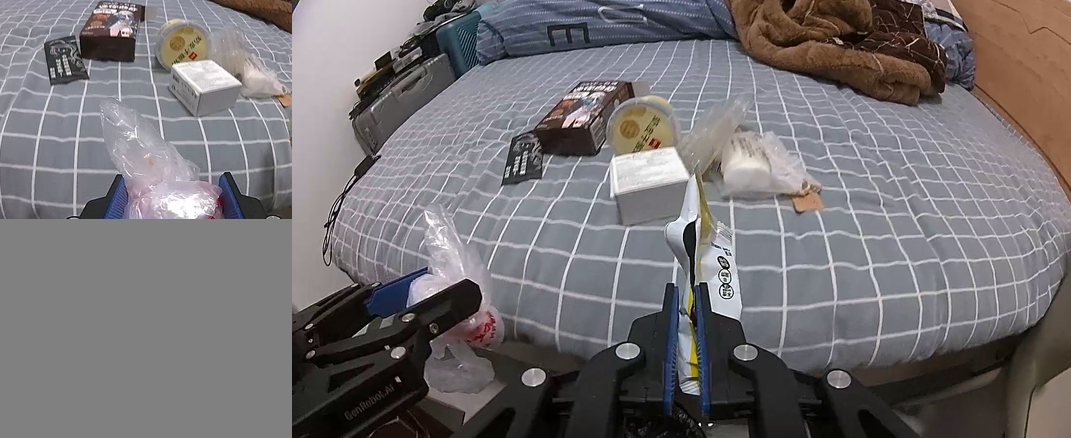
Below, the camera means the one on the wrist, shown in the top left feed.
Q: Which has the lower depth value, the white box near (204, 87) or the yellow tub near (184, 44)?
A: the white box
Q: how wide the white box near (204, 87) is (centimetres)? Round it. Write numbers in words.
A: nine centimetres
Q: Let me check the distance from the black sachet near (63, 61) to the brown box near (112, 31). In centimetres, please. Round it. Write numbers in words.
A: nine centimetres
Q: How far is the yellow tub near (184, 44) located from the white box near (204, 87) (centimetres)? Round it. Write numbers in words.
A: ten centimetres
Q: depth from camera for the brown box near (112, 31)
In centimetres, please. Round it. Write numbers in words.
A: thirty-two centimetres
